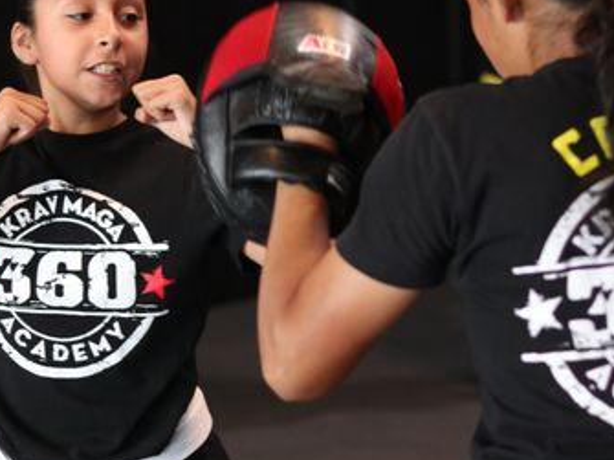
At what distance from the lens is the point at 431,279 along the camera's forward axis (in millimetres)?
2357

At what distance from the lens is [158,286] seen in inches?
133

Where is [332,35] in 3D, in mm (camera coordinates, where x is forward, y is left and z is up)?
(2606, -26, 197)

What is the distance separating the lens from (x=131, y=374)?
3.37m

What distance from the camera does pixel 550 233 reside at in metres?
2.30

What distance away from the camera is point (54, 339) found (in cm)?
337

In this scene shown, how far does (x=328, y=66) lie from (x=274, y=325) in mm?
275

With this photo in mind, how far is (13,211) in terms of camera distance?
3444mm

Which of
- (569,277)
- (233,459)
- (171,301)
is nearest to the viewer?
(569,277)

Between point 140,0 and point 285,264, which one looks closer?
point 285,264

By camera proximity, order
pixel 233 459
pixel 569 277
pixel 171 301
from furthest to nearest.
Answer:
pixel 233 459
pixel 171 301
pixel 569 277

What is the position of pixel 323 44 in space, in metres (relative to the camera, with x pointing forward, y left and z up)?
(2.58, -0.02, 0.19)

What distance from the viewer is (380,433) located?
7.50 metres

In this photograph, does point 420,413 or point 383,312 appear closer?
point 383,312

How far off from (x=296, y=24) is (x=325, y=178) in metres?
0.22

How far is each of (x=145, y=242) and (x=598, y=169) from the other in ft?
3.91

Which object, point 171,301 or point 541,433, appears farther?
point 171,301

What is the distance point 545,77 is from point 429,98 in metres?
0.11

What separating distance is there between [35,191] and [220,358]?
552 cm

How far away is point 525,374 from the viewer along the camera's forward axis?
92.2 inches

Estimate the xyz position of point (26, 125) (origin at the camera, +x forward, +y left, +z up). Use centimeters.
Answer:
(331, 36, 13)

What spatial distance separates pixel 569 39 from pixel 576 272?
0.78 feet

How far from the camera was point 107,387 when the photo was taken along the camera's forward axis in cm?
336
